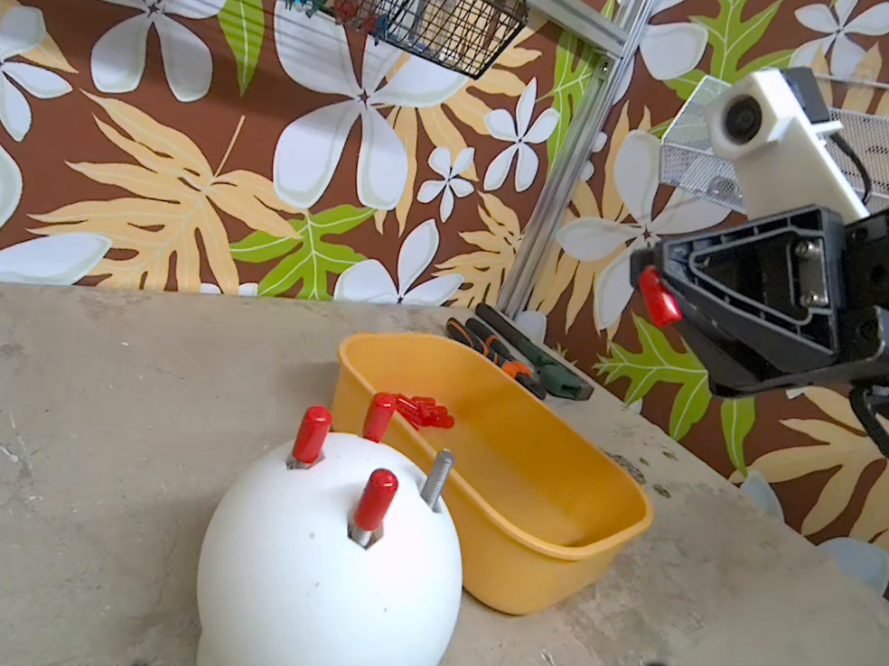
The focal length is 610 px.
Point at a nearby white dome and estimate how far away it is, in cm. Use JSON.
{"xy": [326, 603], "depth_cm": 22.3}
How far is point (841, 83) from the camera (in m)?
0.665
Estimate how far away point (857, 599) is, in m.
0.566
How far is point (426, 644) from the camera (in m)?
0.243
